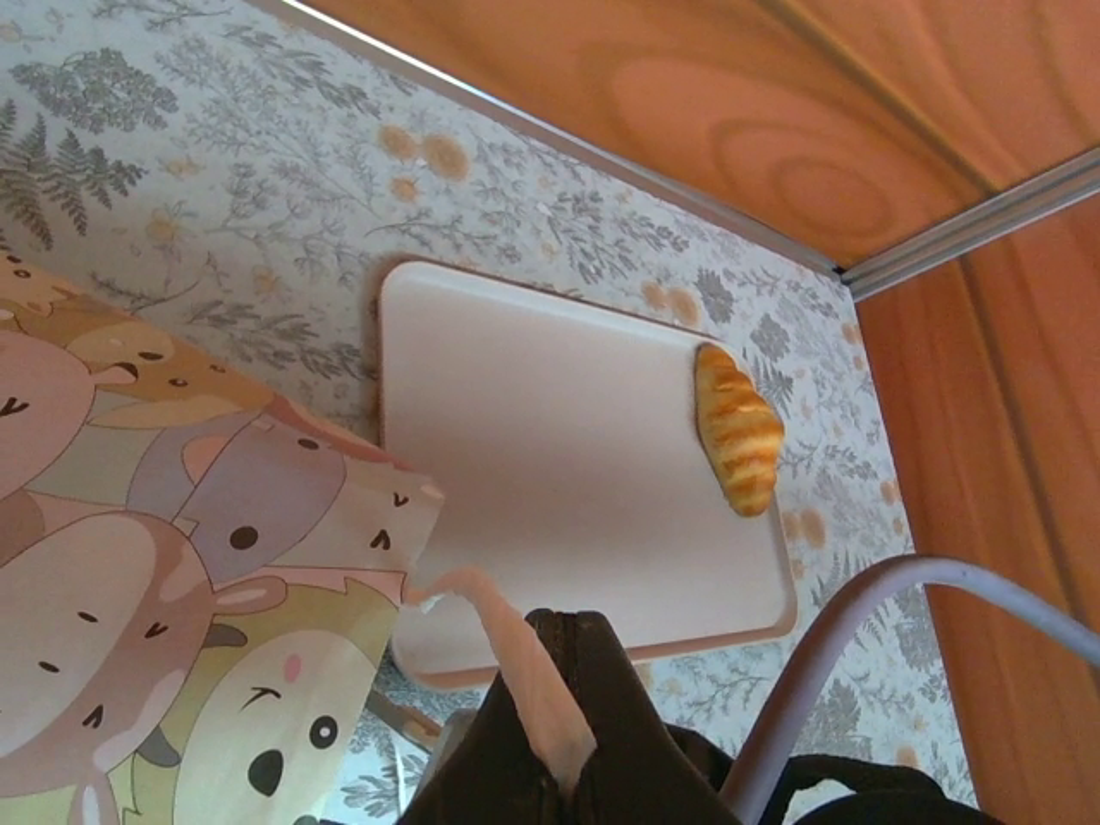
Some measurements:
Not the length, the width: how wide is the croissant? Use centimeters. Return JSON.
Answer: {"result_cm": 6.6}
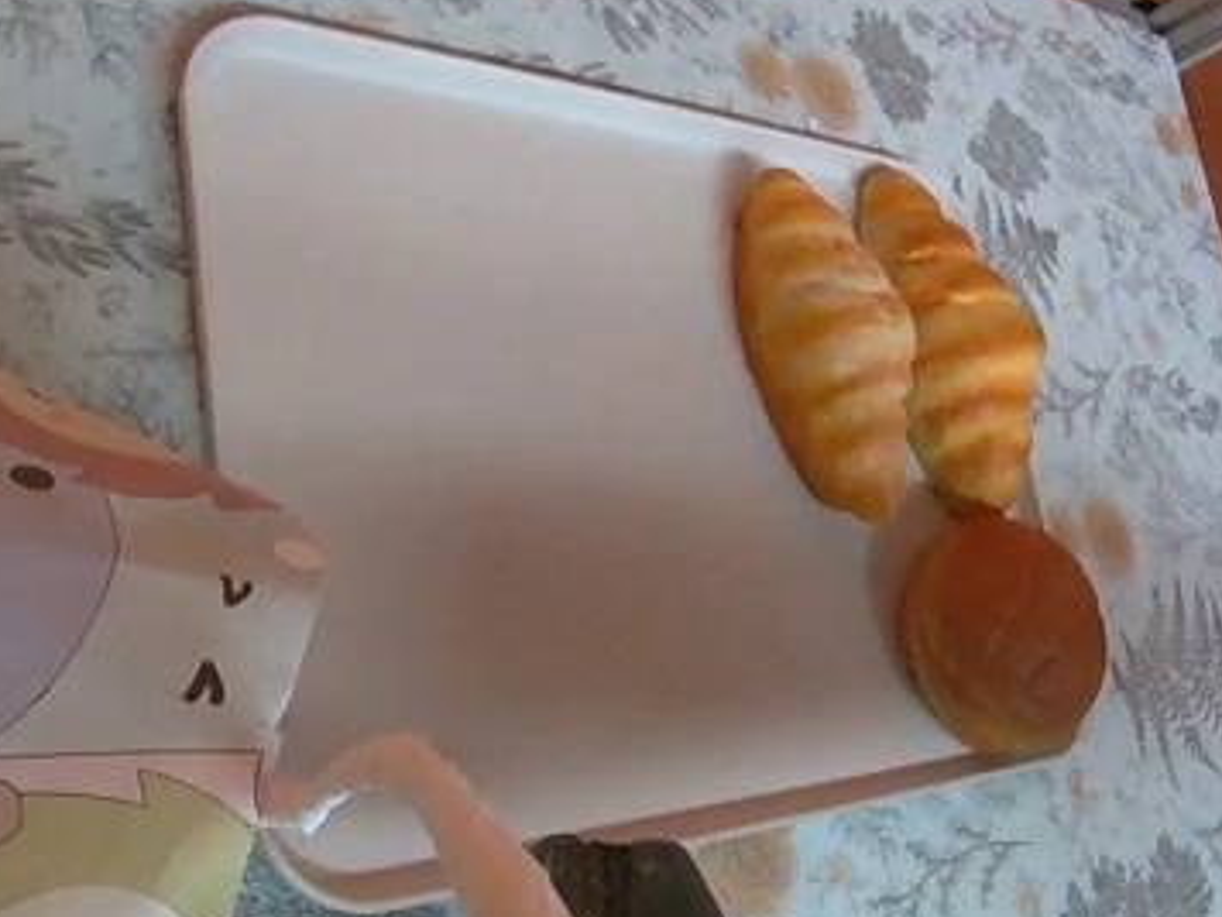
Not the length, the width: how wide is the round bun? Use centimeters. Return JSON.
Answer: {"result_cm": 8.1}
